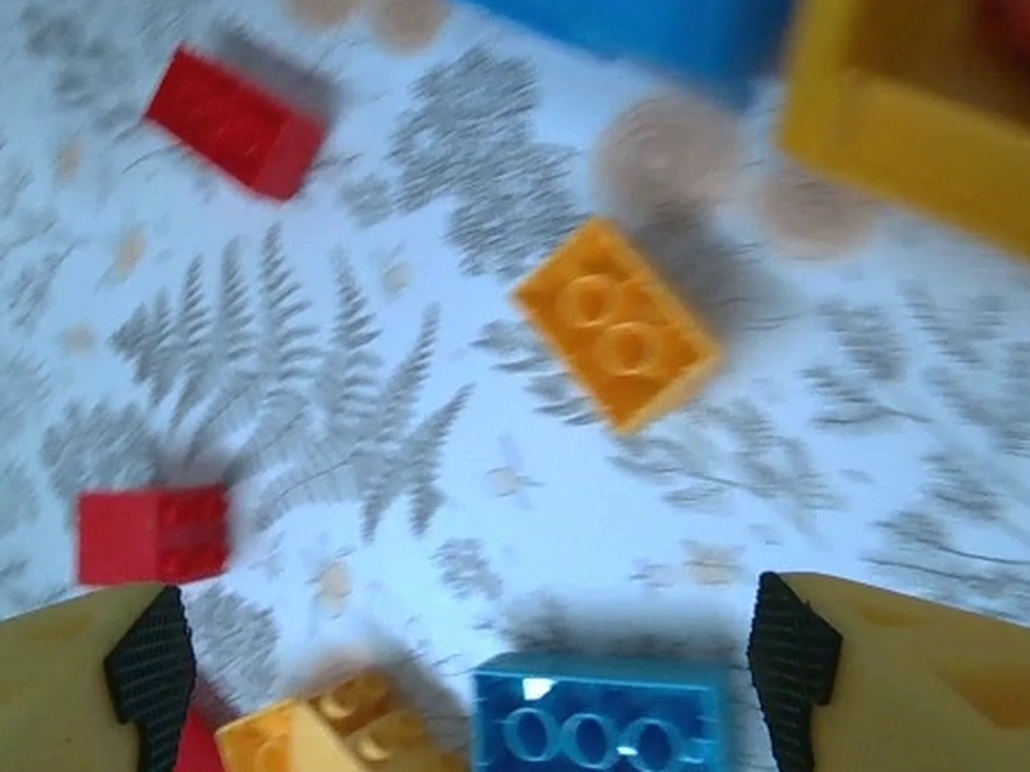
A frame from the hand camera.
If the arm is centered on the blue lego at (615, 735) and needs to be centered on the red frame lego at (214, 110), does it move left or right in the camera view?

Left.

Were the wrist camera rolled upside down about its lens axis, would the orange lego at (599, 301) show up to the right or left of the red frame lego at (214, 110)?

Left.

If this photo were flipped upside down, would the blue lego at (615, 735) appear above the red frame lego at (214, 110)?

Yes.

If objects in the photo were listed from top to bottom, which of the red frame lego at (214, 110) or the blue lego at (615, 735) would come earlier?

The red frame lego.

